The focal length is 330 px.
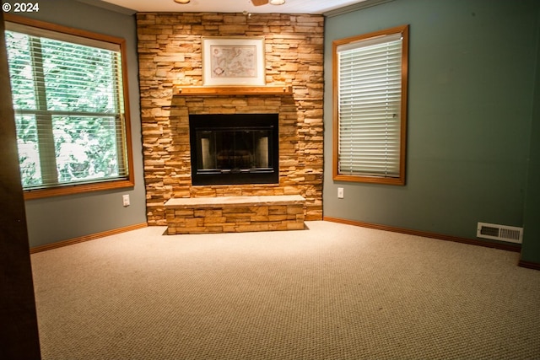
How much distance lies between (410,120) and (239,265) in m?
2.40

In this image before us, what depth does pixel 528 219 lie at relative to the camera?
262 centimetres

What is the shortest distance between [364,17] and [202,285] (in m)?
3.41

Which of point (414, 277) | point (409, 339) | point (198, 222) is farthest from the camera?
point (198, 222)

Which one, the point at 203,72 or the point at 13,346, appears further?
the point at 203,72

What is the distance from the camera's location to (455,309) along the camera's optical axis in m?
2.04

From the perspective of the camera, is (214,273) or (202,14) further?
(202,14)

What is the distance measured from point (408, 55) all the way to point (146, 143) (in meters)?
3.22

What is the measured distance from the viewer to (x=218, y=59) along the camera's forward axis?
4008 mm

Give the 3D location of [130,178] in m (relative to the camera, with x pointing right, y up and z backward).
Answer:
(-1.71, 0.02, -4.02)

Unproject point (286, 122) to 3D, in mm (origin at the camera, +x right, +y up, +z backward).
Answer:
(211, 737, -4207)

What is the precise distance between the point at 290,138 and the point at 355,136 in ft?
2.66

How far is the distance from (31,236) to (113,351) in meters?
2.23

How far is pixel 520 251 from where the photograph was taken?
300 centimetres

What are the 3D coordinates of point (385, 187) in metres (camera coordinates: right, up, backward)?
(1.35, -0.09, -3.84)

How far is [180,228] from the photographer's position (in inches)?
151

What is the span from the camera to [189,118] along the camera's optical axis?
4.10 metres

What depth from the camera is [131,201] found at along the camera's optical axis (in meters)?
4.06

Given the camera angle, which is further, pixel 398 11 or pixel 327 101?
pixel 327 101

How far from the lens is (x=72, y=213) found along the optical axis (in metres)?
3.56

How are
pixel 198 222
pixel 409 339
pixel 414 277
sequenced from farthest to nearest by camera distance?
pixel 198 222, pixel 414 277, pixel 409 339

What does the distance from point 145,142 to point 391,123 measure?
2966 mm

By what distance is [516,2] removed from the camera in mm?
2896
